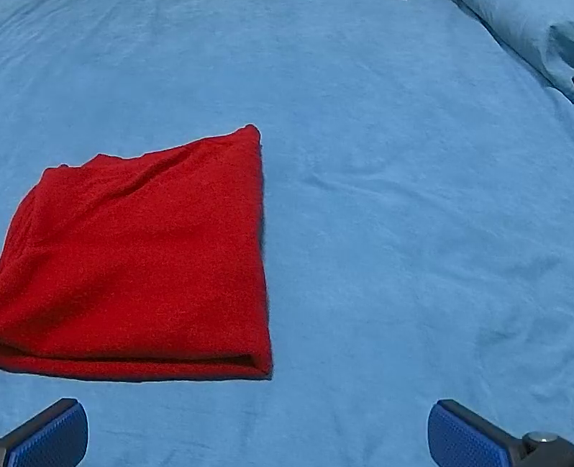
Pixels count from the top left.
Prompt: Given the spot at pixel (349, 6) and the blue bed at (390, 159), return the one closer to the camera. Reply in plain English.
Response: The blue bed at (390, 159), by the look of it.

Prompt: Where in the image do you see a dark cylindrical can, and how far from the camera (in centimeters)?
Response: I can't spot any dark cylindrical can.

